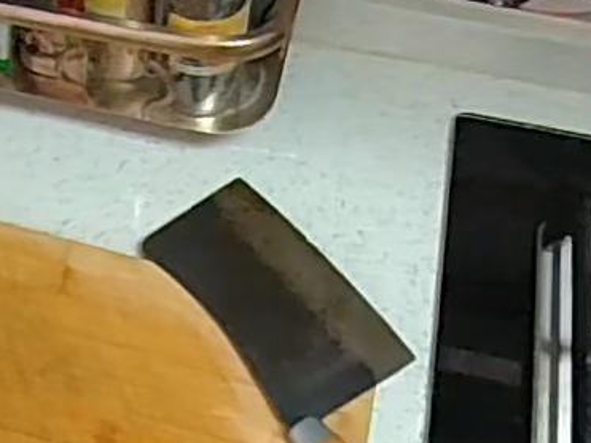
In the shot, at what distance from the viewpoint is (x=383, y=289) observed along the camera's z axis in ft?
2.052

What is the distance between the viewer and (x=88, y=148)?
0.650 m

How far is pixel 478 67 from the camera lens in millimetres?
723

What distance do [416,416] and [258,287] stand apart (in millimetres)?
120

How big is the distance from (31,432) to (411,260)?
0.269 meters

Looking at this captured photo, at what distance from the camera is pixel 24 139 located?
64.6 cm

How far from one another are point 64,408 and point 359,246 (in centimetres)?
22.3

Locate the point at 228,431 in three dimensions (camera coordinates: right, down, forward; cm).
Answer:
(-4.0, 12.2, 55.4)

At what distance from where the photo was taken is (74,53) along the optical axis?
0.571 m

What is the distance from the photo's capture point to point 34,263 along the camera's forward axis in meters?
0.585

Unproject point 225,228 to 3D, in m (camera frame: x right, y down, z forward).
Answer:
(-0.047, 0.005, 0.619)

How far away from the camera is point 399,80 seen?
705mm

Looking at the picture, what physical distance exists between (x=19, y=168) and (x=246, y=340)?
0.663ft

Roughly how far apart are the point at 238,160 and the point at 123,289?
0.445 feet

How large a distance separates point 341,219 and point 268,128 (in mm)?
86

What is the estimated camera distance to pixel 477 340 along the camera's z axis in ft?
3.211

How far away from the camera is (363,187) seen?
66.8 cm

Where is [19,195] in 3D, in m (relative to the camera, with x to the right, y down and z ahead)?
(-0.191, -0.017, 0.628)
